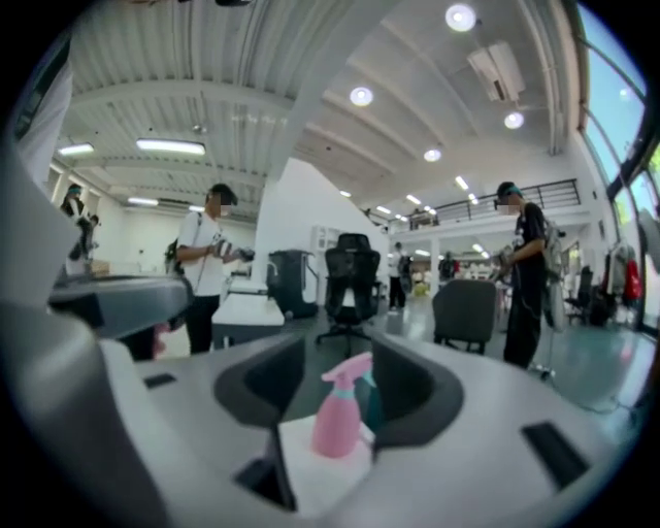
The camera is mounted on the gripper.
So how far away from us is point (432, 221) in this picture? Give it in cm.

551.6

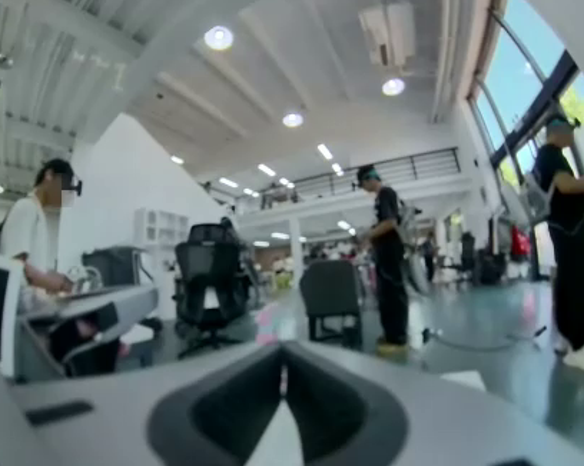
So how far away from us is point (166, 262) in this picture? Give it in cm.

345.0

